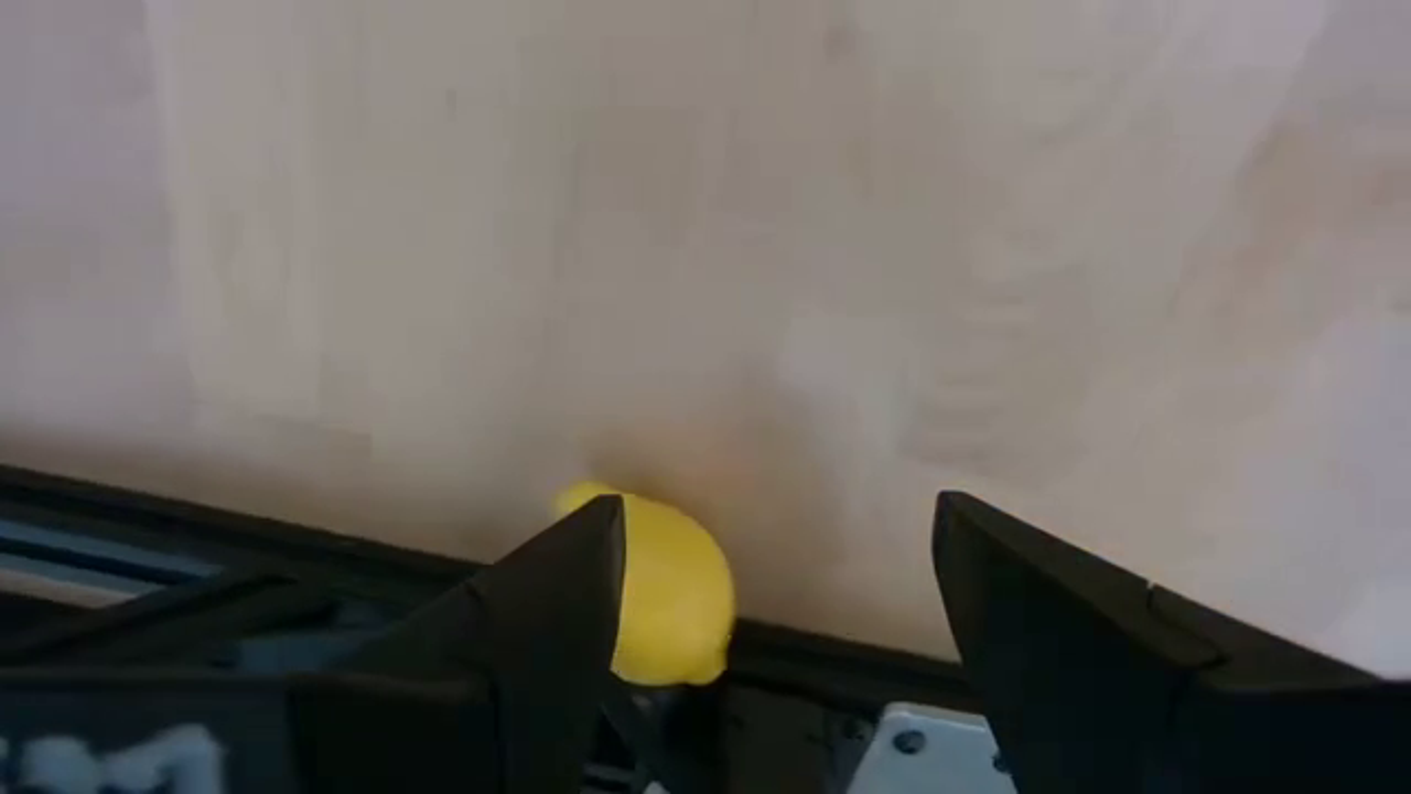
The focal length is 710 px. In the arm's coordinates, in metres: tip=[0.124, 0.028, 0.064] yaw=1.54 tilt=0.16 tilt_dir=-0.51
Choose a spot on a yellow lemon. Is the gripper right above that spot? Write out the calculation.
Yellow lemon: pixel (651, 585)
Going straight down, the gripper lands at: (775, 322)
Offset right in the image: about -0.029 m
Offset up in the image: about -0.062 m
Image right, in the arm's axes = (cos(yaw), sin(yaw)) = (cos(1.54), sin(1.54)) = (0.031, 1.000)
Image up, in the arm's axes = (-sin(yaw), cos(yaw)) = (-1.000, 0.031)
Move = offset right * image right + offset up * image up = -0.029 * (0.031, 1.000) + (-0.062) * (-1.000, 0.031) = (0.061, -0.031) m
Goal = tip + move = (0.124, 0.028) + (0.061, -0.031) = (0.185, -0.003) m
Length of the move = sqrt(0.061^2 + (-0.031)^2) = 0.068 m
Lined up (within 0.02 m)? 0.068 >= 0.02, so no
